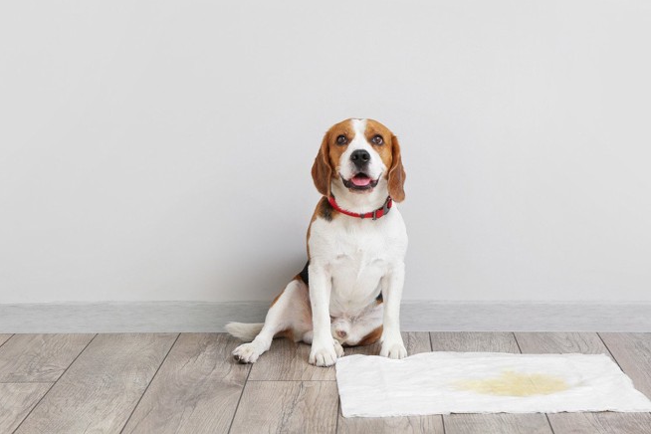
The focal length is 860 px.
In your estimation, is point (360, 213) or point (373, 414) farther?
point (360, 213)

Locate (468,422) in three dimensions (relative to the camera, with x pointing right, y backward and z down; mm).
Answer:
(398, -2383, 573)

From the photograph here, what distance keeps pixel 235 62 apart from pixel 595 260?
1.55m

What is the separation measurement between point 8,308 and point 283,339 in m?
1.09

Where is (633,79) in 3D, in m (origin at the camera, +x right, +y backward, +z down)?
(1.13, -3.15, -0.51)

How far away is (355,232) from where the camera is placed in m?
2.95

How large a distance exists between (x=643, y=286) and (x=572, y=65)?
886 millimetres

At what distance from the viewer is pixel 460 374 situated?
109 inches

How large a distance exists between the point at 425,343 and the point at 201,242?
3.08 feet

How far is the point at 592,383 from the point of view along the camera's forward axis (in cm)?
266

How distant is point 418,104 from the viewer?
10.5 feet

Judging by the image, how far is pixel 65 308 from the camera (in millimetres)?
3332

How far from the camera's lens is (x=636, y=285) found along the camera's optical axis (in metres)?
3.27

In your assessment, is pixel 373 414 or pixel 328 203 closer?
pixel 373 414

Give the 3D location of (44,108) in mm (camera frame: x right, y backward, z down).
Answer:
(-1063, -3251, -412)

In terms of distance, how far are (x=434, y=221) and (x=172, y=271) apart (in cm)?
103

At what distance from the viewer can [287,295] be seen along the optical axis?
3.12 m

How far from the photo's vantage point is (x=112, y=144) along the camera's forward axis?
3258mm

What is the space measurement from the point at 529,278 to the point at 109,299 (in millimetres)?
1624

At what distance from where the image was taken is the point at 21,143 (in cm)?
328

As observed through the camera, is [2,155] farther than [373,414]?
Yes
